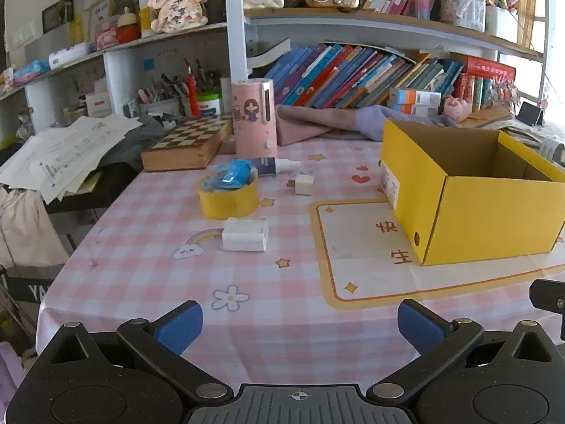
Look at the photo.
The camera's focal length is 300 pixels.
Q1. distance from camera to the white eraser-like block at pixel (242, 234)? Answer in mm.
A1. 358 mm

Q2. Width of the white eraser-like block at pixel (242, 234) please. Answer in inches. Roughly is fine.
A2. 2 in

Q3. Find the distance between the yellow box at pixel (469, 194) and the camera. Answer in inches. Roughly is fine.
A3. 11 in

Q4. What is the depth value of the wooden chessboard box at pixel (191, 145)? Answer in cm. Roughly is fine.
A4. 56 cm

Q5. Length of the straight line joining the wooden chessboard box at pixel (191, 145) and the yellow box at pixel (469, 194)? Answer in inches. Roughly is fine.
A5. 20 in

